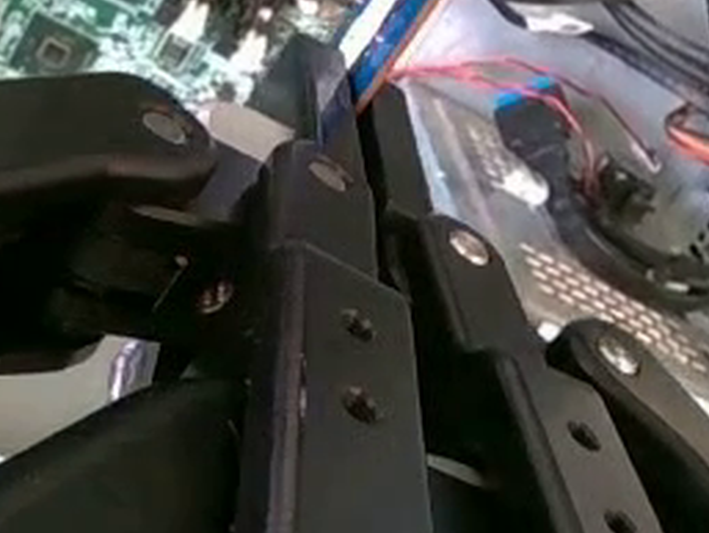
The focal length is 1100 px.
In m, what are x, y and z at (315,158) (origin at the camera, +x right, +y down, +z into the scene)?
(-0.004, -0.012, 0.121)

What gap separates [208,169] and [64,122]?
16 millimetres

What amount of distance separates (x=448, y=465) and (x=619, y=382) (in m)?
0.024

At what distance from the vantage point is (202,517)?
7.7cm

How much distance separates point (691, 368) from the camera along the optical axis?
0.293 meters

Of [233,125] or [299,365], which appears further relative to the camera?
[233,125]

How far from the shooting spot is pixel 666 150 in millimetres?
393

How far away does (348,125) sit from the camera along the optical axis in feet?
0.461

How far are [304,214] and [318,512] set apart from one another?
1.69 inches

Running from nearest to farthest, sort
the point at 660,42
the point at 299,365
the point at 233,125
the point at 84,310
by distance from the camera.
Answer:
the point at 299,365 < the point at 84,310 < the point at 233,125 < the point at 660,42

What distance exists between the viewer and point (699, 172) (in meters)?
0.402

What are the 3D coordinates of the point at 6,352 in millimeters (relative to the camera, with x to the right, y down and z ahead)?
(-33, 8, 102)

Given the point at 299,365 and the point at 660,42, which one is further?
the point at 660,42

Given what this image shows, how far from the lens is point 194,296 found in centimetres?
11.1

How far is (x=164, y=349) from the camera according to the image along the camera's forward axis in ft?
0.366

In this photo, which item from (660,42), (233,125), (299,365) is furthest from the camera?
(660,42)

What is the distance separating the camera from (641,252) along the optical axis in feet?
1.037

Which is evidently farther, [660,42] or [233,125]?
[660,42]

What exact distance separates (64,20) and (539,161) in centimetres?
15.5

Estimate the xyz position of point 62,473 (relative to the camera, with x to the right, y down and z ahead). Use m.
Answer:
(-0.020, 0.014, 0.073)

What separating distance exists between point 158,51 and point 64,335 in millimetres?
255

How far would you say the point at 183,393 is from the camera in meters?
0.087
